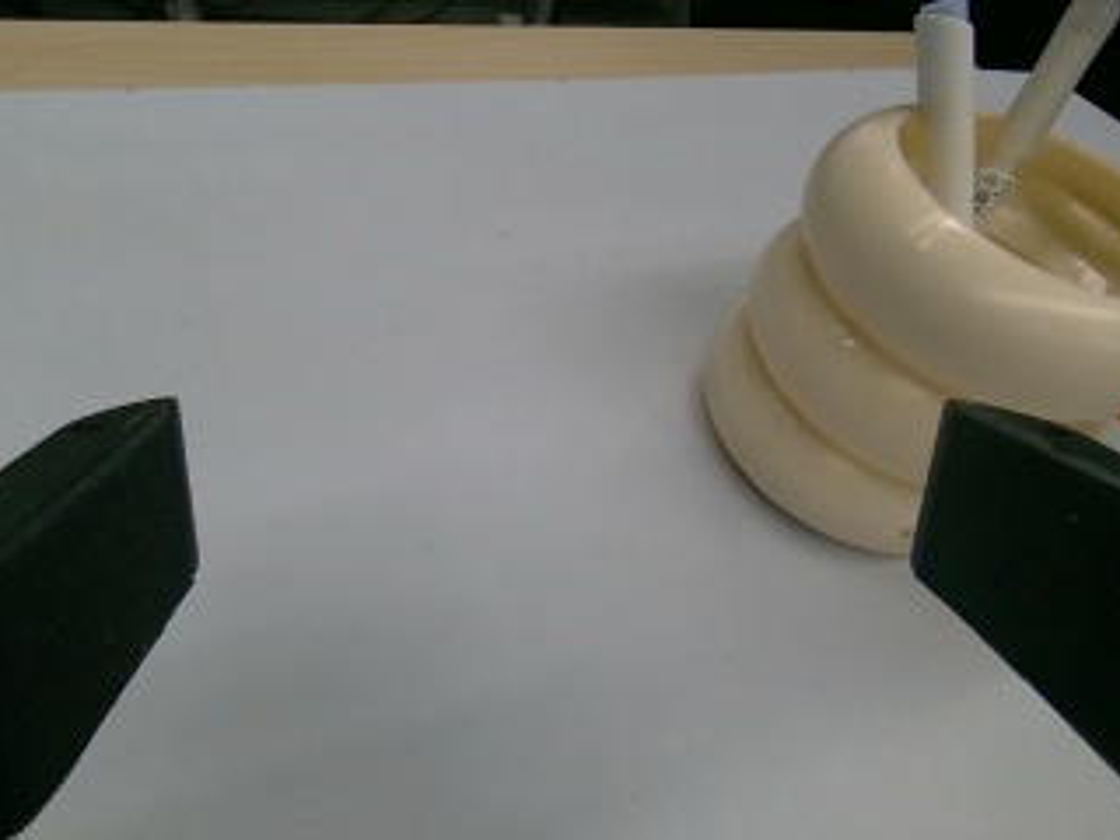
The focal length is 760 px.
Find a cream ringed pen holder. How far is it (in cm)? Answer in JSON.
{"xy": [1051, 316], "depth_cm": 16.1}
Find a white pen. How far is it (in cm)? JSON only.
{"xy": [1062, 50], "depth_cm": 19.3}
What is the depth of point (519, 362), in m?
0.252
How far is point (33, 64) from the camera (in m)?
0.332
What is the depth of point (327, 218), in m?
0.279
